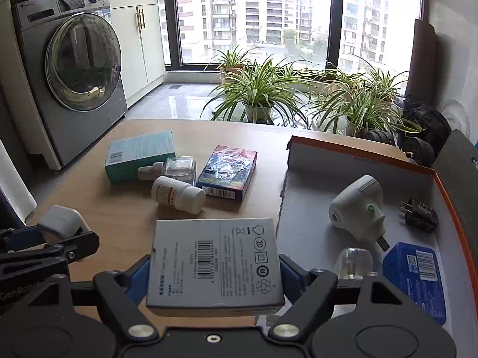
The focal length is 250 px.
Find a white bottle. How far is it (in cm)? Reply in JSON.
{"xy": [176, 194], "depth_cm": 26.4}
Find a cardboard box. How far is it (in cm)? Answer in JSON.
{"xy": [211, 267], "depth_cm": 12.1}
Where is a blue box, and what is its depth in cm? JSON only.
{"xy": [410, 267], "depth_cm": 16.8}
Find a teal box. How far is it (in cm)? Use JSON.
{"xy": [128, 155], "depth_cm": 32.3}
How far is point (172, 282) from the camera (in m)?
0.117
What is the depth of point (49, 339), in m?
0.045
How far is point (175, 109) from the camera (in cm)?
141.9
